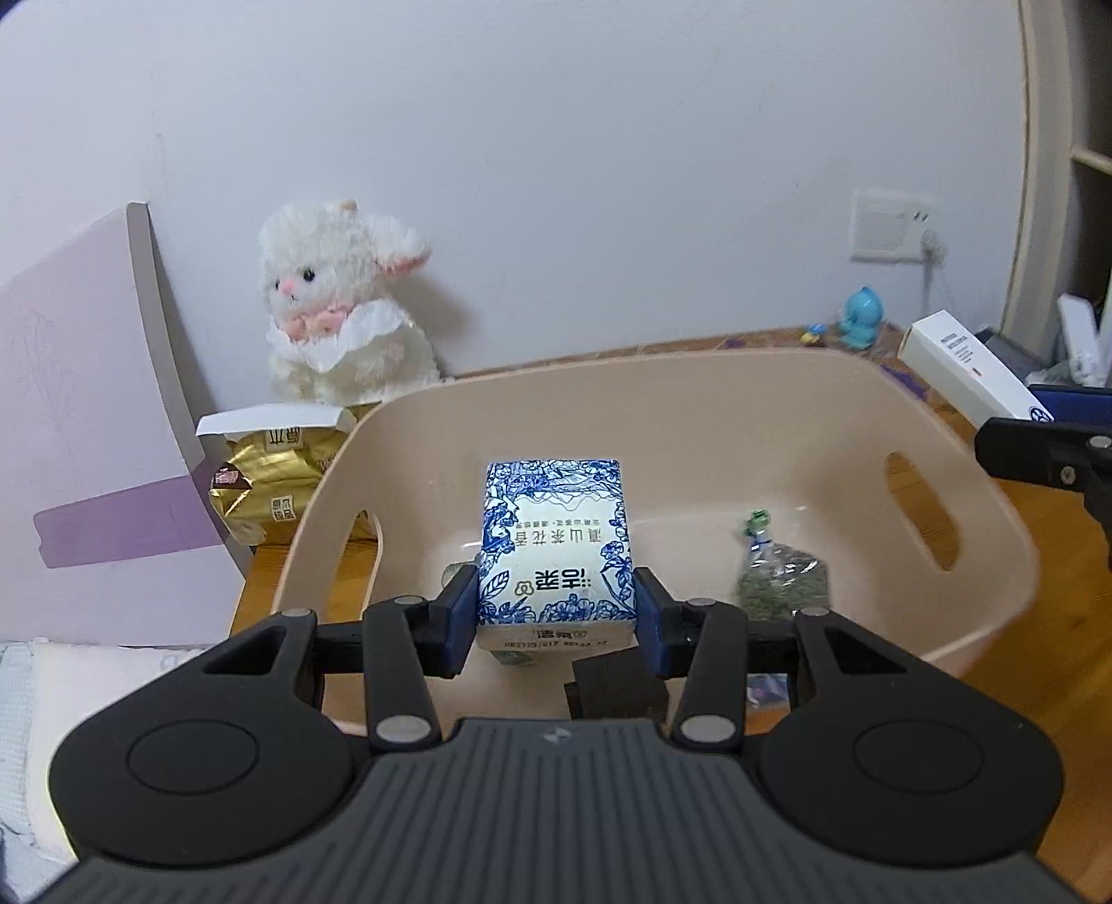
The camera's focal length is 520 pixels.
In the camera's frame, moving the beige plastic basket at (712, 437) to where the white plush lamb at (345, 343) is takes 264 mm left, 77 mm up and 67 mm forward.
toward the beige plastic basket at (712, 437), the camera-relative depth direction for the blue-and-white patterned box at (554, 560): farther
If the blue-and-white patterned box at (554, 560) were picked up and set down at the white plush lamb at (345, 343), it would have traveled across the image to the left.
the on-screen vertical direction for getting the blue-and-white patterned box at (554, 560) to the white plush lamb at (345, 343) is up
